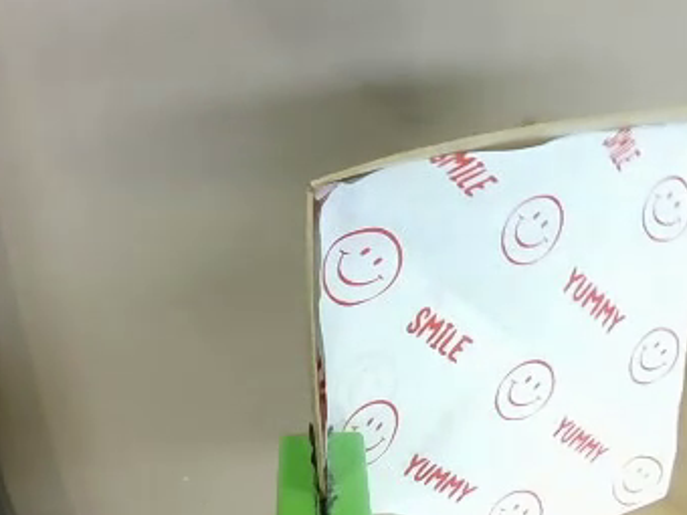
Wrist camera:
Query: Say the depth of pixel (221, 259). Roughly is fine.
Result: 30 centimeters
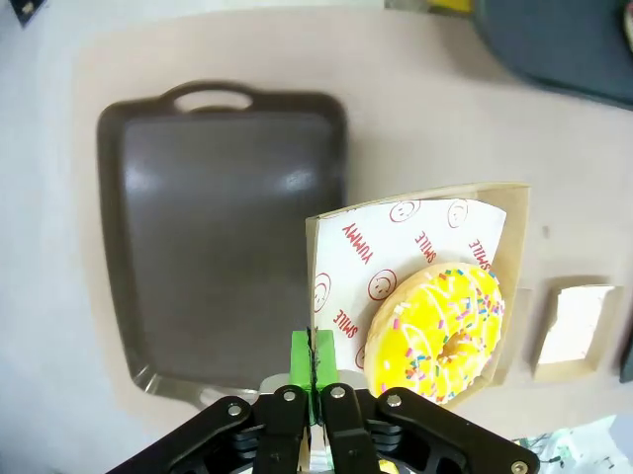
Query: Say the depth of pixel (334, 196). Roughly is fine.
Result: 38 centimeters
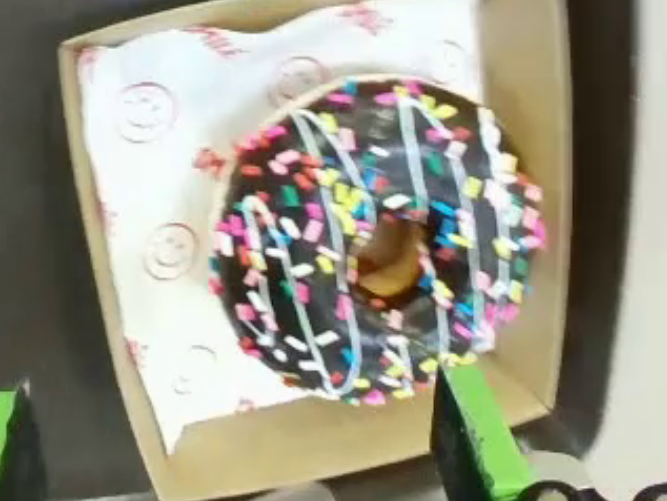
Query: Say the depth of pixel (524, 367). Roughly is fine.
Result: 25 centimeters
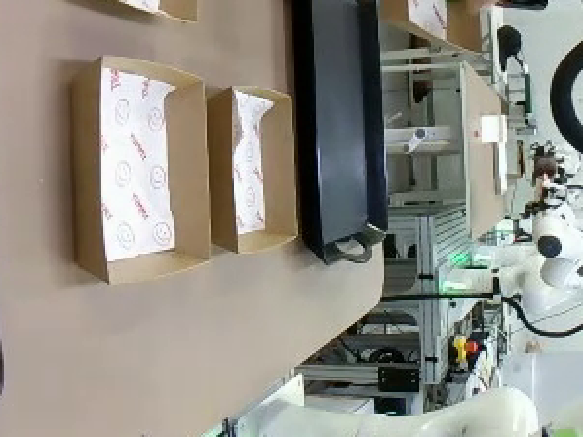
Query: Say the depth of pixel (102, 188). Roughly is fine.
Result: 43 centimeters
